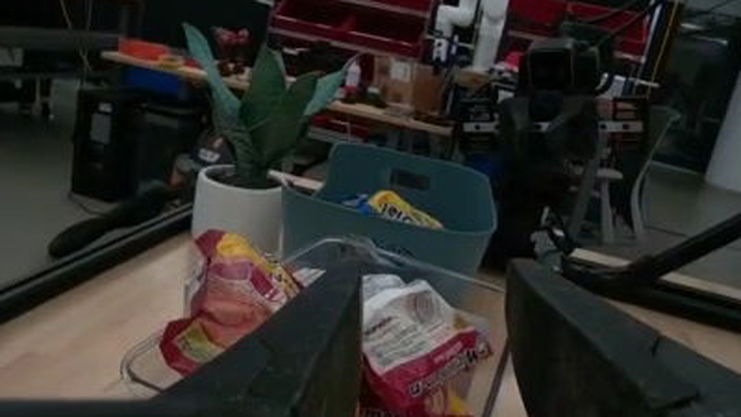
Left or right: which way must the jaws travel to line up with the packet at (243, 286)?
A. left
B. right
A.
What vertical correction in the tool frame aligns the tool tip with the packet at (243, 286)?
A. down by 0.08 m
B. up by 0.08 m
A.
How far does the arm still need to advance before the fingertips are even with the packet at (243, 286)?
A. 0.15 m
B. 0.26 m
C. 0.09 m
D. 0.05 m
A.
